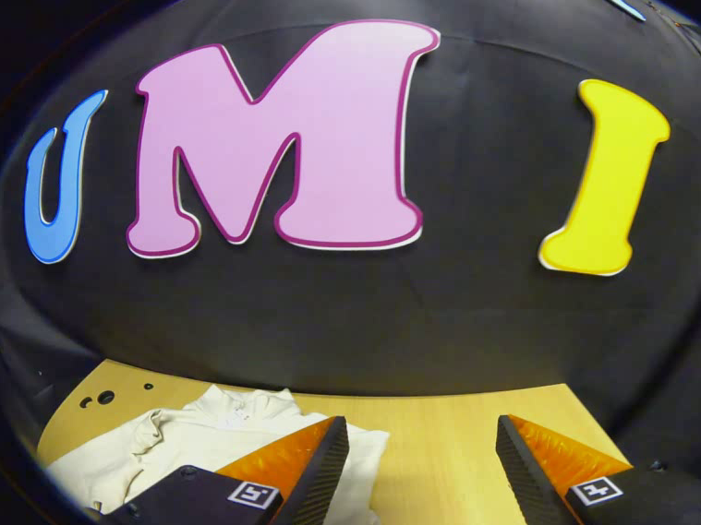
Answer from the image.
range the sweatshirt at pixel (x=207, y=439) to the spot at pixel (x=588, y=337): 64.2 cm
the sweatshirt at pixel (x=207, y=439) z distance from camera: 35.2 cm
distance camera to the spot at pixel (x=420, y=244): 30.5 cm
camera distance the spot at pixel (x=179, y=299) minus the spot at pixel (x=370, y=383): -6.4 cm
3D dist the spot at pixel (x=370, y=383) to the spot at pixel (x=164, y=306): 35.0 cm
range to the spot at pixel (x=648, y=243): 25.7 cm
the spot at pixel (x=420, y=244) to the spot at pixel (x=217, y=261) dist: 23.8 cm
